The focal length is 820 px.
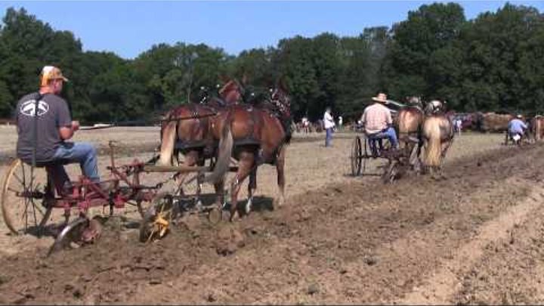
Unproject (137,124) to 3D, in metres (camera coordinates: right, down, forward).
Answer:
(-1.87, -0.40, 11.36)

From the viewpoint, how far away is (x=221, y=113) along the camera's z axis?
1175cm

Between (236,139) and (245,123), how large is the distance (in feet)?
0.94

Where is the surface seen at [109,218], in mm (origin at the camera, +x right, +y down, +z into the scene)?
(-2098, 851, 10578)

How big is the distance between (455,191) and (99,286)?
9.25 m

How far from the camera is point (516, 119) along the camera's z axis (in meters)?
40.2

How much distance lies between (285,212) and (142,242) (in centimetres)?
339

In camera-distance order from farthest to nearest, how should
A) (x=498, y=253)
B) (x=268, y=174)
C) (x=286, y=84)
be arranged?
(x=268, y=174), (x=286, y=84), (x=498, y=253)

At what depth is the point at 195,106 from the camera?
38.7 feet

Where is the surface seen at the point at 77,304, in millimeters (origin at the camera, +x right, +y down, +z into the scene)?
(-1558, 1210, 6543)

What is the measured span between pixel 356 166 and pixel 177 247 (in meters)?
11.6

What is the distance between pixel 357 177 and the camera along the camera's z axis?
62.5ft

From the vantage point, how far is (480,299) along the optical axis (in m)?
7.18

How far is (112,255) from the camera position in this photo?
8.42 m

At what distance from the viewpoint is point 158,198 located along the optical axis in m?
9.66

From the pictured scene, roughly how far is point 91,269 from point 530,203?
8433 mm

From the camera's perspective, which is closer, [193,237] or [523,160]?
[193,237]

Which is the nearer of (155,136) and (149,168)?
(149,168)

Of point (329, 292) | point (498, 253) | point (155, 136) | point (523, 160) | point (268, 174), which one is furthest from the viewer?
point (155, 136)

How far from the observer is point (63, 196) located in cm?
972

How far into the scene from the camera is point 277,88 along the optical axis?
14.4 meters

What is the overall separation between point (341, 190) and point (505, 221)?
4679 millimetres

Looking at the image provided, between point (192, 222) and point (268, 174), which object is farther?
point (268, 174)
